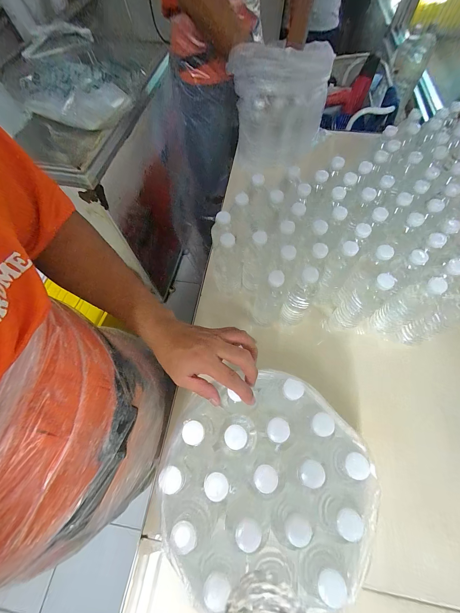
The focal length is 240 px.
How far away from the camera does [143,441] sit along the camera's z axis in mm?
338

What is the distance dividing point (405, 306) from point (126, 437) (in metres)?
0.515

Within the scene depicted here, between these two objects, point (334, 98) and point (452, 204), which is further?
point (334, 98)

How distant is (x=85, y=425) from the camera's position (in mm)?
233

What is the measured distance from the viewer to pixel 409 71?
1015 mm

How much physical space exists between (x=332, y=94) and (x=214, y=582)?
154.6cm

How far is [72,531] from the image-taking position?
0.248 meters

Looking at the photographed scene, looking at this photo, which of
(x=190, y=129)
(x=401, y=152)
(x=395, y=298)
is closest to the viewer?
(x=395, y=298)

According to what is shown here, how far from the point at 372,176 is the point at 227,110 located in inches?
20.79

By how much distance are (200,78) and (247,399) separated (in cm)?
97.6

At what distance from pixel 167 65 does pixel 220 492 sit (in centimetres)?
116.2

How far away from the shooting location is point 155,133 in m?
1.078

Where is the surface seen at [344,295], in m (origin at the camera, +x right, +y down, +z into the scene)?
(0.248, -0.024, 0.514)

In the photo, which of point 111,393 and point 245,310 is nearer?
point 111,393

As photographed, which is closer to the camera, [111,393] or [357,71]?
[111,393]

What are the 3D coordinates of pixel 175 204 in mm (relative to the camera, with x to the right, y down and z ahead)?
(-317, -592, 1373)

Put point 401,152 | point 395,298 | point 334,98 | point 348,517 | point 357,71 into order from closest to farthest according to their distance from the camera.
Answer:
point 348,517 → point 395,298 → point 401,152 → point 334,98 → point 357,71

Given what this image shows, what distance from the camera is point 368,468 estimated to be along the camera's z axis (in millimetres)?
274

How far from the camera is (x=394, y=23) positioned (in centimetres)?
158.5

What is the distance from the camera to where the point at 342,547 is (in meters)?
0.272

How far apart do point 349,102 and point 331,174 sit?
871 millimetres

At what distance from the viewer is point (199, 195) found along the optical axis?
1235 mm

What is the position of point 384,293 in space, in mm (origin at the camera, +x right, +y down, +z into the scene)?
(302, -26, 465)
